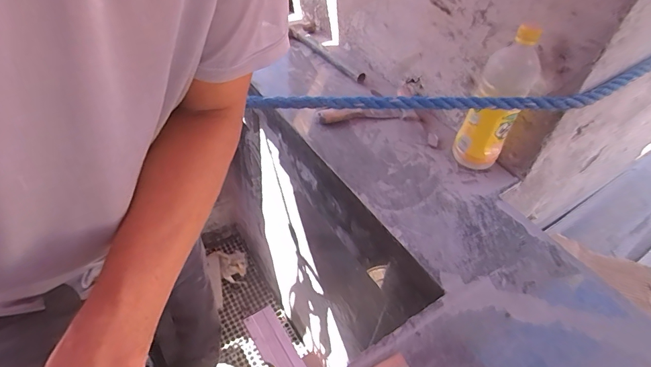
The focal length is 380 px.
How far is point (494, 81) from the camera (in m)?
0.608
